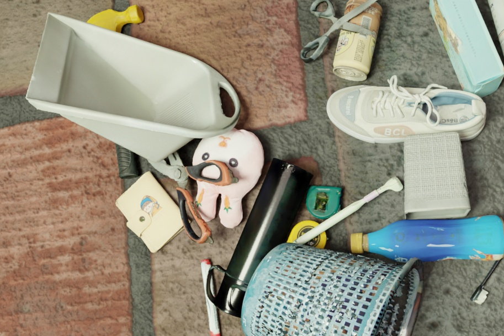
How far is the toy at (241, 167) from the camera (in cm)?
80.9
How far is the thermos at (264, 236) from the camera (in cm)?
77.9
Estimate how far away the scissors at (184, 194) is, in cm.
80.2
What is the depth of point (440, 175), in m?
0.693
